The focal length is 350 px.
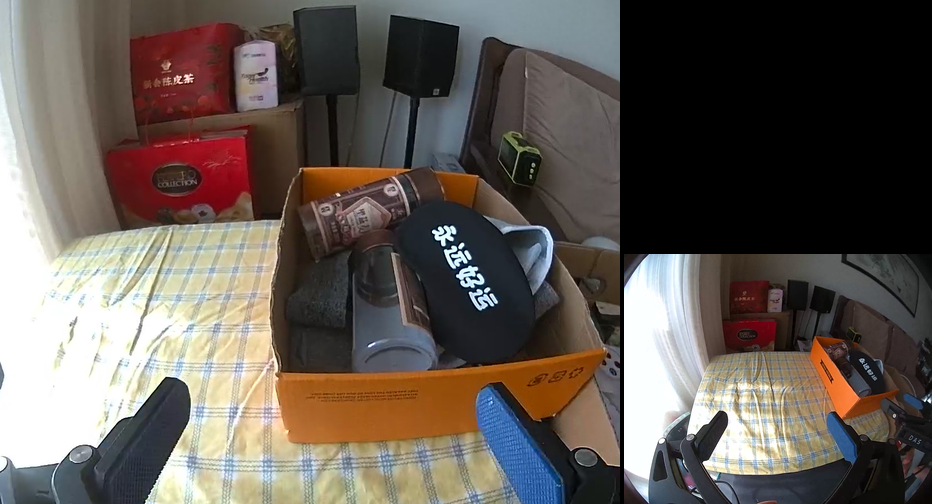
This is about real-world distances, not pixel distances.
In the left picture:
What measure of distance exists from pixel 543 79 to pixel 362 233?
0.798 meters

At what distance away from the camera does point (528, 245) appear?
281 mm

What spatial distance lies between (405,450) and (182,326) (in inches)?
9.57

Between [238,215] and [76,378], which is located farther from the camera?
[238,215]

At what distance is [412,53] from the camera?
0.761 metres

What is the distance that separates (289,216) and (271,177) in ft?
1.552

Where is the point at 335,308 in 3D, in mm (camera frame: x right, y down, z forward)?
(20, 45, 274)

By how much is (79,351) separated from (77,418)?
86mm

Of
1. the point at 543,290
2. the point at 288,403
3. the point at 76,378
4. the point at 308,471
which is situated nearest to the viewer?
the point at 288,403

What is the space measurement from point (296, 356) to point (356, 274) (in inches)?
3.83

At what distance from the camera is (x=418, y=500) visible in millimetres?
188

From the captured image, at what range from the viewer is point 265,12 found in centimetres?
85.2

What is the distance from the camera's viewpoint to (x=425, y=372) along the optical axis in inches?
7.01

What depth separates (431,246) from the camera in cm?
30.1

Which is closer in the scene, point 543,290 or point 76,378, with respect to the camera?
point 543,290

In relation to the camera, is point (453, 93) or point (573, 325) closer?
point (573, 325)

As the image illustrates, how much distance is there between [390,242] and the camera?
0.328 m

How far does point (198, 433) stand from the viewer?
9.48 inches

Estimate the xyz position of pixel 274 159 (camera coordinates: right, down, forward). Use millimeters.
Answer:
(-81, -209, 772)

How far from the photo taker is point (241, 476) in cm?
21.1

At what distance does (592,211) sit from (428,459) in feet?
2.835

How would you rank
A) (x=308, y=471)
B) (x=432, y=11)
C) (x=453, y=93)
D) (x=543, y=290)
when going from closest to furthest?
(x=308, y=471), (x=543, y=290), (x=432, y=11), (x=453, y=93)

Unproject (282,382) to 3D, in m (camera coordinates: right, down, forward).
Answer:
(-0.016, 0.070, 0.180)
